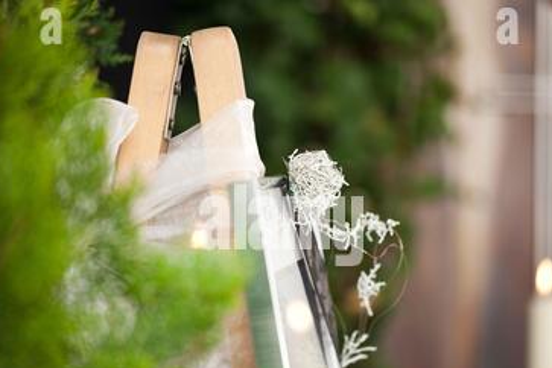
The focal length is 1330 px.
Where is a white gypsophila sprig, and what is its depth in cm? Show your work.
Location: (315, 215)
Endpoints: (310, 151), (374, 350)
Apparent span = √((374 - 310)² + (350 - 151)²) = 209 px
True span ≈ 24.2 cm
Depth = focal length · true span / apparent span = 1330 · 24.2 / 209 = 154.0 cm
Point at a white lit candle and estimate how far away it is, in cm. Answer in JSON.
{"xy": [546, 355], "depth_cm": 194.9}
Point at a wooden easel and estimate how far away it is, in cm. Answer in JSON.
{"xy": [155, 143], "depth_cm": 150.4}
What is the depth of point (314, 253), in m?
1.507
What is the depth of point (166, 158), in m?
1.517
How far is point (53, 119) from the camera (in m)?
1.187
